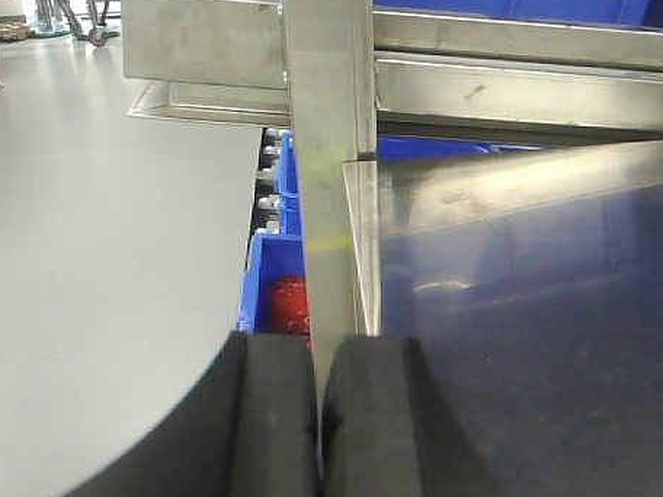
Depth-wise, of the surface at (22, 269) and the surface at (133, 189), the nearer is the surface at (22, 269).
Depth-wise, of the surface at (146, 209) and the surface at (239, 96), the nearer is the surface at (239, 96).
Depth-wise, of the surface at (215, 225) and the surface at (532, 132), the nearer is the surface at (532, 132).
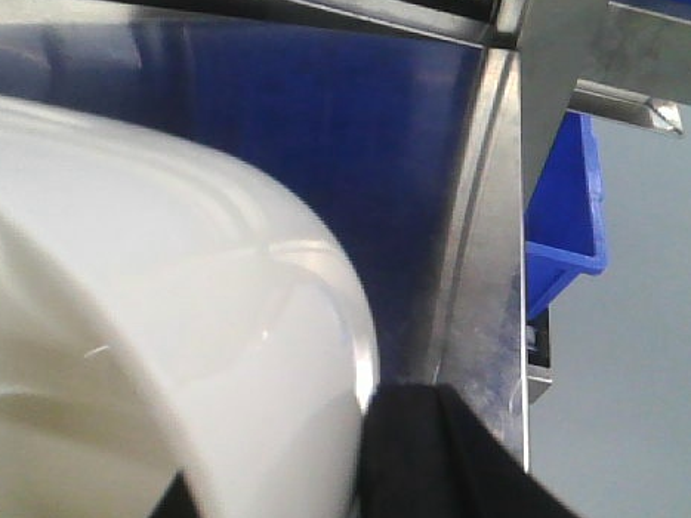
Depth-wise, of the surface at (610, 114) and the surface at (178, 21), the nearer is the surface at (178, 21).
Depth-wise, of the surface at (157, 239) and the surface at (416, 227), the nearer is the surface at (157, 239).
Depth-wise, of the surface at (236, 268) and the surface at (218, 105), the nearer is the surface at (236, 268).
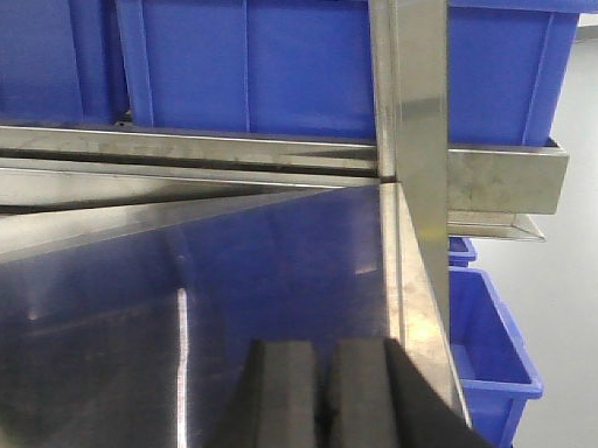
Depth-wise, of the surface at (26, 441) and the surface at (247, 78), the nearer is the surface at (26, 441).
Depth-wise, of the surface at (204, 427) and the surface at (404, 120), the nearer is the surface at (204, 427).
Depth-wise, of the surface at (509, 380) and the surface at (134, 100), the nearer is the surface at (134, 100).
